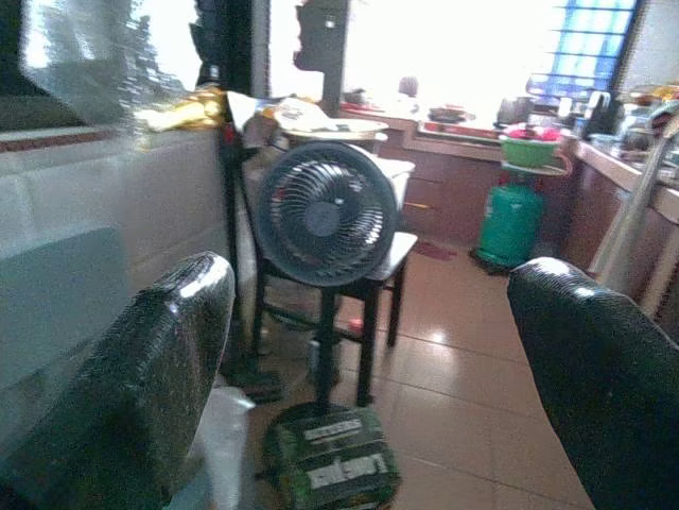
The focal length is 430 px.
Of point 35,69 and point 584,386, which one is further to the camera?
point 35,69

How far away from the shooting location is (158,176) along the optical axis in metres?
0.879

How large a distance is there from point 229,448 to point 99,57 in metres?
0.641

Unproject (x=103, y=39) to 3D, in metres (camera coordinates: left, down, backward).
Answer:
(0.380, -0.336, -0.689)

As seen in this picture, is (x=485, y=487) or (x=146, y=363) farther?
(x=485, y=487)

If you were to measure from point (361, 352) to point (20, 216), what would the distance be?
0.789 m

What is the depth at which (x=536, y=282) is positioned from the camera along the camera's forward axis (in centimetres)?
8.8

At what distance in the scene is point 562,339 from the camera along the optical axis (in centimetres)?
7.8

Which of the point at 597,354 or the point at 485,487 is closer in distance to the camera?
the point at 597,354

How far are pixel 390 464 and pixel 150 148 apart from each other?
31.53 inches

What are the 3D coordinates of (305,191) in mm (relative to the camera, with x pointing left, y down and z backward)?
(58, -94, -705)

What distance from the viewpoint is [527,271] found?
9.3 cm

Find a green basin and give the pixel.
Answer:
(528, 150)

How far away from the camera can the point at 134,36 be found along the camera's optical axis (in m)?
0.736

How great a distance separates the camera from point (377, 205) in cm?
69.4

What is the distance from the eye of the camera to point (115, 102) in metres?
0.738

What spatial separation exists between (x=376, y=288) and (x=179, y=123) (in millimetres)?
581

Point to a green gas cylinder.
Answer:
(510, 226)

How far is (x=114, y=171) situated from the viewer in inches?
30.43
